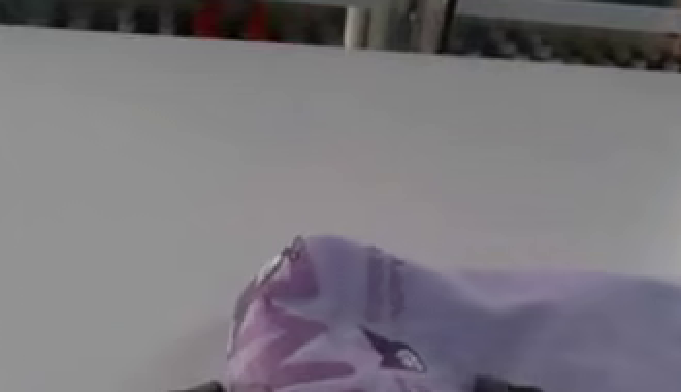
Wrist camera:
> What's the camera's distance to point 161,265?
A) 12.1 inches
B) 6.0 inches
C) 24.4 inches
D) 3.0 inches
A) 12.1 inches
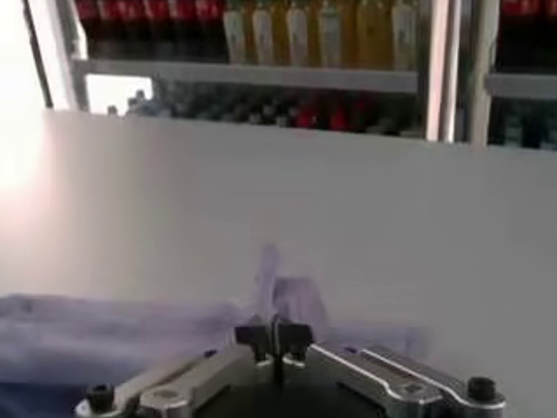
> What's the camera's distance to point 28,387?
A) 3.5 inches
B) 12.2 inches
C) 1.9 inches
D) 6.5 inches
B) 12.2 inches
